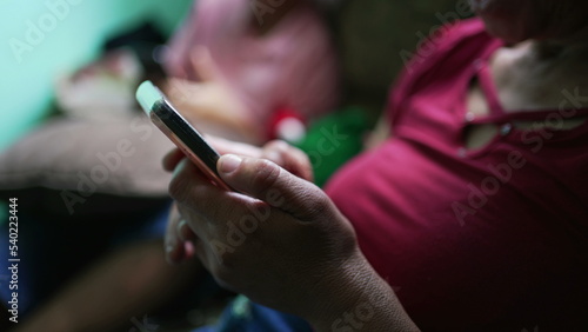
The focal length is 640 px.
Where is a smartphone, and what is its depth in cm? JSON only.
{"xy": [179, 131], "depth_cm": 43.5}
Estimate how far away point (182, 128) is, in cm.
43.4
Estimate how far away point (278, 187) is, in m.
0.428
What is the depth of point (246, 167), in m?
0.427
